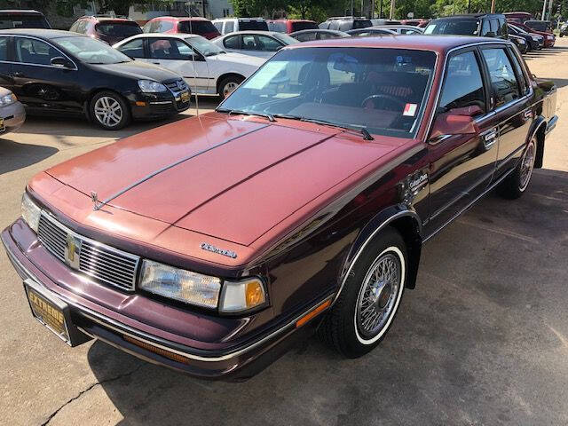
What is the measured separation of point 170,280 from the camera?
198cm

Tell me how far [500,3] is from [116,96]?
2235 inches

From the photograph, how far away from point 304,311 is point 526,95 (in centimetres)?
361

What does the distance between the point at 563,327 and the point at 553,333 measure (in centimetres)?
11

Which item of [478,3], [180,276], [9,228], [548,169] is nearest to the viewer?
[180,276]

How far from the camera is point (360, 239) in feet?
7.75

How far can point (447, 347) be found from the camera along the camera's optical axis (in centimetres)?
280

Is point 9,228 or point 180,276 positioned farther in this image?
point 9,228

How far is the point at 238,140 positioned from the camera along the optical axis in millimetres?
2959

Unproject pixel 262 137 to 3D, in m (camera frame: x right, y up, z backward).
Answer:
(-0.13, 0.47, -2.99)

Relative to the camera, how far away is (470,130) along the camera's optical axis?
3.06 m

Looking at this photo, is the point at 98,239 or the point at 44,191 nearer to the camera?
the point at 98,239

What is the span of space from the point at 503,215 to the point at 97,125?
6583 millimetres

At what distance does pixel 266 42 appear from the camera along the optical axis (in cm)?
1138

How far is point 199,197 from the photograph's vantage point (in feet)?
7.43

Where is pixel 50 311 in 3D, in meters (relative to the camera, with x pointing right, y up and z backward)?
(-1.08, -0.46, -2.23)

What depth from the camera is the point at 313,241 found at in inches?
82.9

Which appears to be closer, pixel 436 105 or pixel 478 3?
pixel 436 105

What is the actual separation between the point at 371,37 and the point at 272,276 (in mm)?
2525

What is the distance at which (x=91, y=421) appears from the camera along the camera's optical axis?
2.31 metres

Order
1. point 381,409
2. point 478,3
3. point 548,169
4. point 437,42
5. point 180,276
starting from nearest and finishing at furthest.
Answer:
point 180,276, point 381,409, point 437,42, point 548,169, point 478,3

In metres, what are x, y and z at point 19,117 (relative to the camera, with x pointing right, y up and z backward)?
(-3.70, 1.34, -6.78)

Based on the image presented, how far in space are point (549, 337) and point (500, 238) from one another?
1.47 metres
